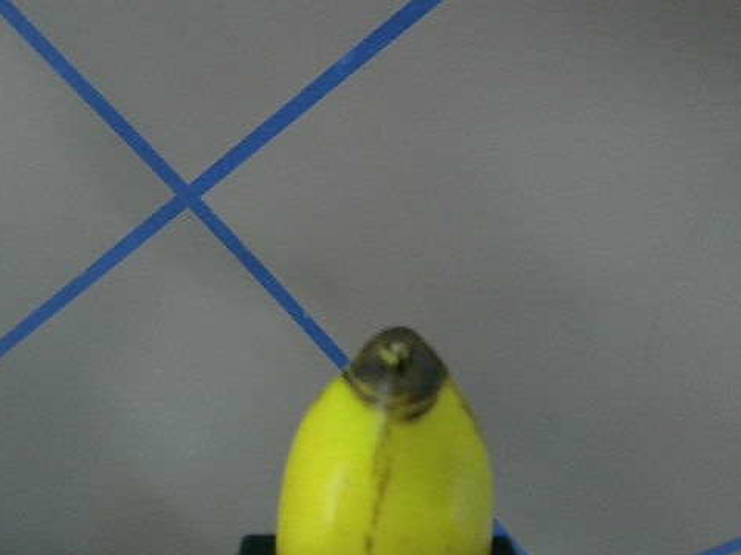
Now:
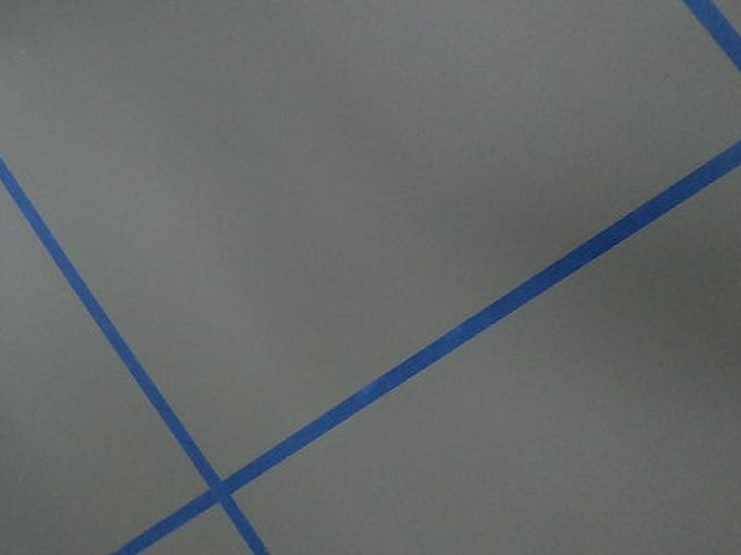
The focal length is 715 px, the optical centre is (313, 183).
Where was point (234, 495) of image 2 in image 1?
[205, 195]
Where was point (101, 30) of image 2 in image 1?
out of view
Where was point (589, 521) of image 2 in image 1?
[588, 168]
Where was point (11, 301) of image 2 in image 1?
out of view
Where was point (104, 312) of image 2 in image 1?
[17, 10]
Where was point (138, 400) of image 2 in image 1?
[79, 109]
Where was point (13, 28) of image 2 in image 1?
out of view
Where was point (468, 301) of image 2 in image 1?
out of view
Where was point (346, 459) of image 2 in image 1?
[326, 141]
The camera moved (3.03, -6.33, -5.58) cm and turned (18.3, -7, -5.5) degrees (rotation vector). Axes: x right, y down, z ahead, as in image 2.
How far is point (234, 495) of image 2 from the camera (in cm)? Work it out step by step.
Match in image 1: (205, 195)
Lens distortion: small
With the camera's turn undone = (205, 195) rotated by (-18.3, 7, 5.5) degrees = (278, 424)
Disparity in y = 424 − 495 = -71 px
Pixels from centre = 424 − 183 = 241 px
Depth = (focal length × move down − pixels from centre × move ahead) / disparity = (715 × (-6.33) − 241 × (-5.58)) / (-71) = (-4525.95 − (-1344.78)) / (-71) = -3181.17 / (-71) = 44.8 cm
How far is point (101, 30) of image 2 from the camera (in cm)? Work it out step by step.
Match in image 1: out of view, so can't triangulate
Depth ≈ 46.2 cm
